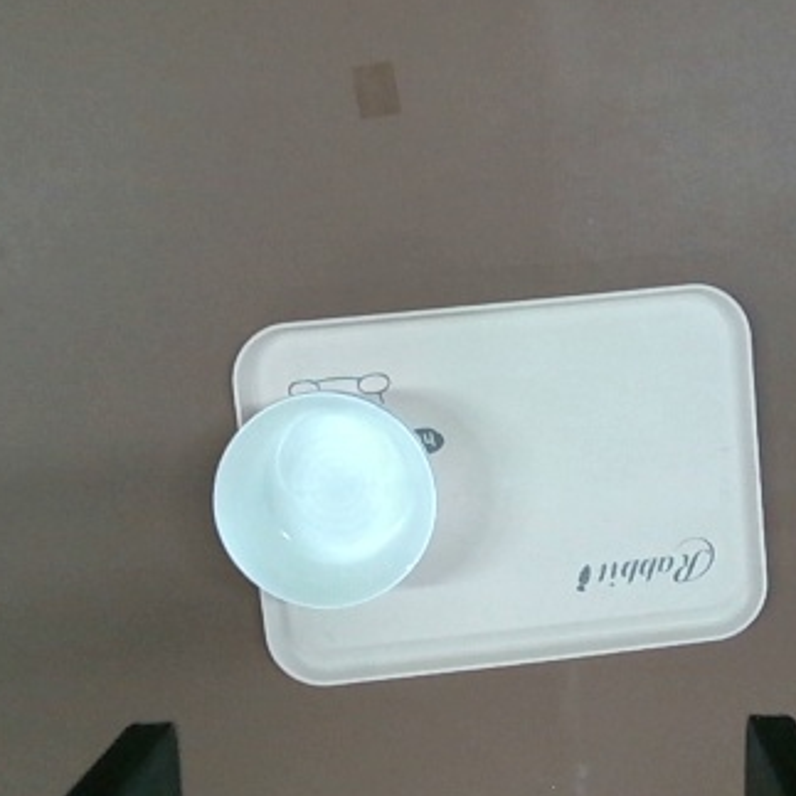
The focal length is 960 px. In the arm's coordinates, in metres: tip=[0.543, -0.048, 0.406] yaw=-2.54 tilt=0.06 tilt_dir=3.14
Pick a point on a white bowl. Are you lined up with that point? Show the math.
White bowl: pixel (326, 499)
Going straight down, the gripper lands at: (474, 394)
Error right in the image ≈ -0.087 m
Error up in the image ≈ -0.057 m
Image right, in the arm's axes = (cos(yaw), sin(yaw)) = (cos(-2.54), sin(-2.54)) = (-0.824, -0.566)
Image up, in the arm's axes = (-sin(yaw), cos(yaw)) = (0.566, -0.824)
Move = error right · image right + error up · image up = -0.087 · (-0.824, -0.566) + (-0.057) · (0.566, -0.824) = (0.039, 0.096) m
New position = tip + move = (0.543, -0.048) + (0.039, 0.096) = (0.582, 0.048) m
Length of the move = √(0.039² + 0.096²) = 0.104 m
Lined up (within 0.02 m)? 0.104 ≥ 0.02, so no
